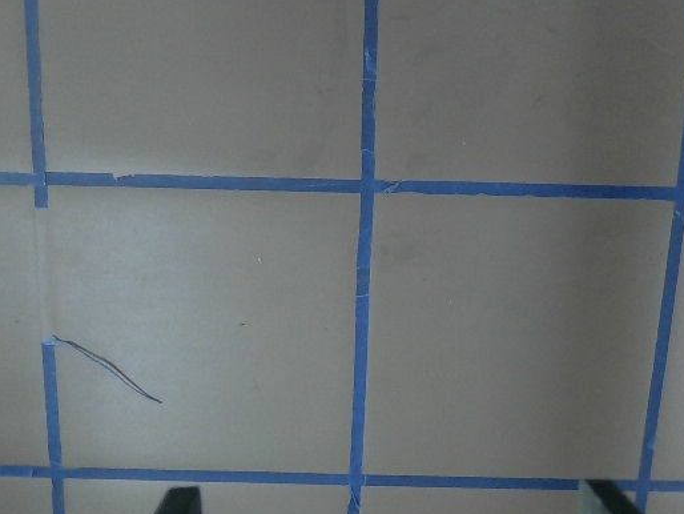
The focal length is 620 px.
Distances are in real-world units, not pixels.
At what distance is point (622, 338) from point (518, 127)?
18.6 centimetres

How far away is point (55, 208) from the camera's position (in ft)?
1.538

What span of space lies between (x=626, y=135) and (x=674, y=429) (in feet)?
0.791

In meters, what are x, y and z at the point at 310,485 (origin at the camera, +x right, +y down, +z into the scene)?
(-0.026, 0.189, 0.507)

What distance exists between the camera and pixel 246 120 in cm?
45.9

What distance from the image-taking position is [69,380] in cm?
49.1

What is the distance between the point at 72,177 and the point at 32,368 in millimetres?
156

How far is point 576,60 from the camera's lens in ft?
1.486

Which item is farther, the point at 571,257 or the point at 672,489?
the point at 672,489

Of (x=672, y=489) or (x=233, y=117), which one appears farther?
(x=672, y=489)

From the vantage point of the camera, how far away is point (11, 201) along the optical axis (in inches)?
18.42

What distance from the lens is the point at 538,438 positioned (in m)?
0.500

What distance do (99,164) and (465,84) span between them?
27.7 centimetres

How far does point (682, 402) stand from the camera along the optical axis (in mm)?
495

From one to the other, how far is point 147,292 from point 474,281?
0.833ft

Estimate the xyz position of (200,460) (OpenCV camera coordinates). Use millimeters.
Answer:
(-116, 166, 503)

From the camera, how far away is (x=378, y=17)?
0.448 meters

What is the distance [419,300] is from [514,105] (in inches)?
6.32

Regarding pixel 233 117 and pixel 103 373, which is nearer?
pixel 233 117

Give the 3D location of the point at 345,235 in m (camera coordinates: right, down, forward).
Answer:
(0.002, -0.017, 0.473)

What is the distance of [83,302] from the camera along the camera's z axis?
0.481m
